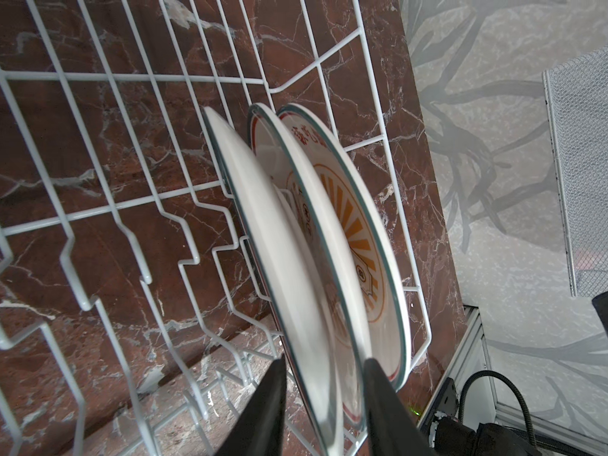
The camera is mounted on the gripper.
Query: camera to point column 531, row 388 distance pls
I need it in centimetres. Digits only.
Result: 60.2
Query: How far into the scene is point column 114, row 361, counting from the camera (centimetres)? Digits only.
Result: 19.9
Query: Can you tell me whether point column 360, row 299 or point column 253, row 33 is closer to the camera?
Result: point column 360, row 299
Query: checking depth order, point column 502, row 301 or point column 207, row 65 nearer the camera?
Result: point column 207, row 65
Query: What is the distance between the camera and point column 223, row 361 (centimetres)? Digits only.
Result: 24.5
